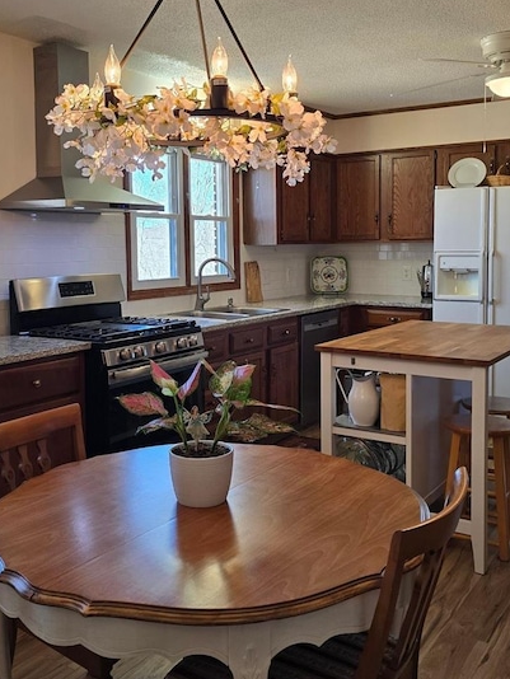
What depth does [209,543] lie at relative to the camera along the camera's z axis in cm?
158

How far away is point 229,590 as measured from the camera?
138 cm

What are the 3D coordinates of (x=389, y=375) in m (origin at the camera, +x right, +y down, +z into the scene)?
(0.62, 0.16, 3.31)

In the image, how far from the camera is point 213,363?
14.2 feet

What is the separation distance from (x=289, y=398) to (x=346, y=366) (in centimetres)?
179

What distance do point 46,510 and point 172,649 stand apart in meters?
0.55

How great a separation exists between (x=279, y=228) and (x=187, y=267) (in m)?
0.89

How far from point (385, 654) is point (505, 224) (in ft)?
12.8

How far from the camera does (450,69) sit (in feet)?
15.2

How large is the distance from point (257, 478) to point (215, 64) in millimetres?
1146

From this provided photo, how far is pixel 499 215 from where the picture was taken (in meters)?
5.00

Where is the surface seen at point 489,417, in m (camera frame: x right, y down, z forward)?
(1.11, 0.37, 3.47)

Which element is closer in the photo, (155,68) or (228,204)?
(155,68)

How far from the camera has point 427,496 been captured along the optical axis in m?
3.62

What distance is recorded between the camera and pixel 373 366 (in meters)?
3.32

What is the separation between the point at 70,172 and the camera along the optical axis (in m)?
3.75

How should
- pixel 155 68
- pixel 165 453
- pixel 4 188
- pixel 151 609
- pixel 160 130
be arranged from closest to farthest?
pixel 151 609, pixel 160 130, pixel 165 453, pixel 4 188, pixel 155 68

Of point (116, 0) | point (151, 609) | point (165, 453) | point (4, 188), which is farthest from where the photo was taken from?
point (4, 188)

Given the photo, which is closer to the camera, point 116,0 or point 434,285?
point 116,0

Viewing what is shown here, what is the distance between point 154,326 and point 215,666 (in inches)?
95.2

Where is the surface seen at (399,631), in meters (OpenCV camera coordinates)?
(0.31, 0.62, 1.59)

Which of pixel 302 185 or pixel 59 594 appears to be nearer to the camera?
pixel 59 594

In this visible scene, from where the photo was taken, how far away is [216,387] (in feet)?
5.82
